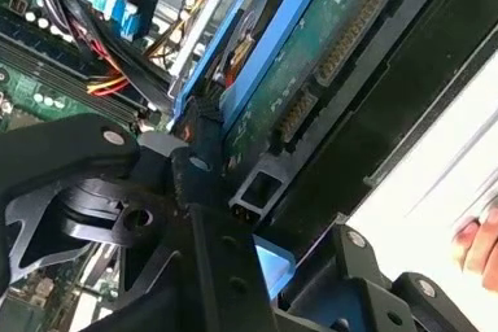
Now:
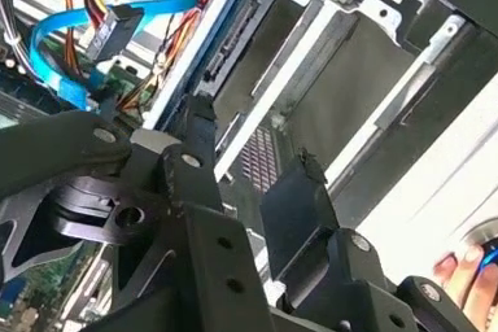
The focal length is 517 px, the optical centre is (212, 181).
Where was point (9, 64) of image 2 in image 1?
[29, 17]
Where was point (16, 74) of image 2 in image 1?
[36, 29]
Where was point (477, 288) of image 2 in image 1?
out of view
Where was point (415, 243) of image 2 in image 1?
[438, 210]
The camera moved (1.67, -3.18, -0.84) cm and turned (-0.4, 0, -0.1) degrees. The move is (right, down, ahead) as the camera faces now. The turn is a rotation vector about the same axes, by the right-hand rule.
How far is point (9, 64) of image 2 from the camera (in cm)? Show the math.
Match in image 1: (29, 17)
Lens distortion: small
Corrected for the turn = (29, 17) rotated by (0.4, 0, 0.1) degrees = (29, 13)
Parallax in y = 13 - 64 = -51 px
Pixels from centre = 13 - 181 = -168 px
Depth = (focal length * move down - pixels from centre * move ahead) / parallax = (517 * (-3.18) - (-168) * (-0.84)) / (-51) = (-1644.06 - 141.12) / (-51) = -1785.18 / (-51) = 35.0 cm
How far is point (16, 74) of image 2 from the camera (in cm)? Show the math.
Match in image 1: (36, 29)
Lens distortion: small
Corrected for the turn = (36, 29) rotated by (0.4, 0, 0.1) degrees = (36, 25)
Parallax in y = 25 - 74 = -49 px
Pixels from centre = 25 - 181 = -156 px
Depth = (focal length * move down - pixels from centre * move ahead) / parallax = (517 * (-3.18) - (-156) * (-0.84)) / (-49) = (-1644.06 - 131.04) / (-49) = -1775.1 / (-49) = 36.2 cm
